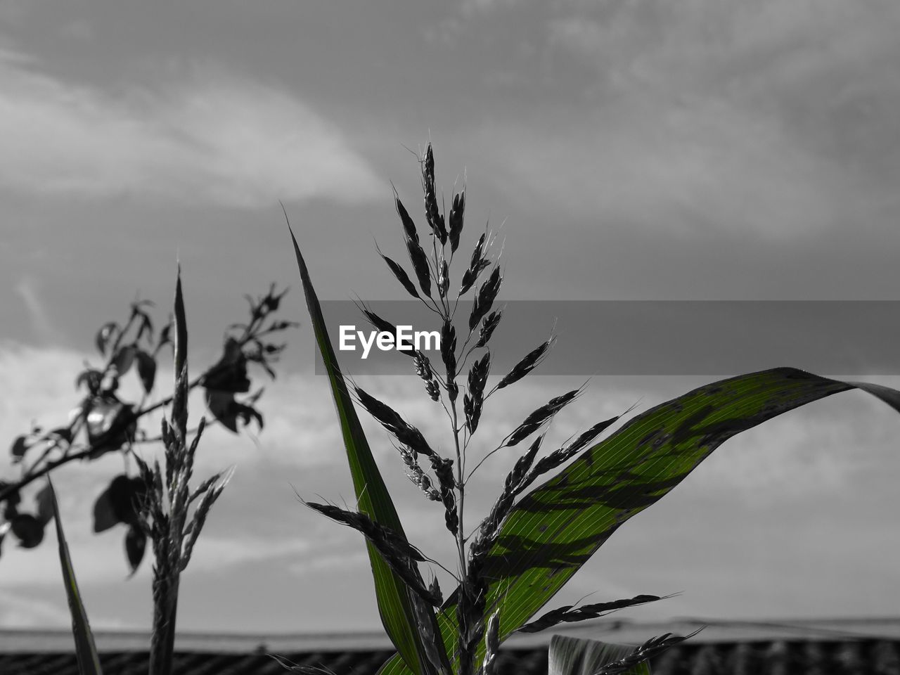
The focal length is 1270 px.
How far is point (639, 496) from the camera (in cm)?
53.0
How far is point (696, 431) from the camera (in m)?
0.534
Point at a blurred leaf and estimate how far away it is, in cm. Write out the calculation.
Position in the image: (228, 370)
Opposite edges: (222, 391), (237, 341)
Size in pixels = √((237 - 222)² + (391 - 341)²) = 52 px
True size ≈ 3.6 cm
Depth = focal length × true size / size in pixels = 1270 × 3.6 / 52 = 87.9 cm
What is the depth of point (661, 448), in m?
0.532
